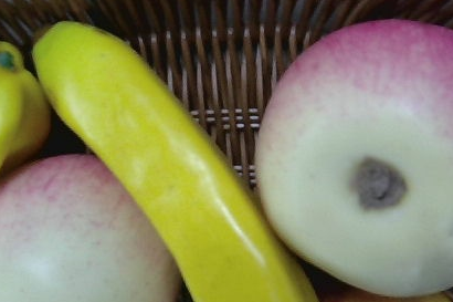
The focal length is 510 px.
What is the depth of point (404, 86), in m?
0.12
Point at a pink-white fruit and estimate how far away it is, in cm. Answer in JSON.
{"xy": [401, 146], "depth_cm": 12.2}
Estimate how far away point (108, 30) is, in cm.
18.5
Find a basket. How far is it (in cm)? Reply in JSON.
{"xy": [219, 0], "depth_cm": 17.2}
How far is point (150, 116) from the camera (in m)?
0.15
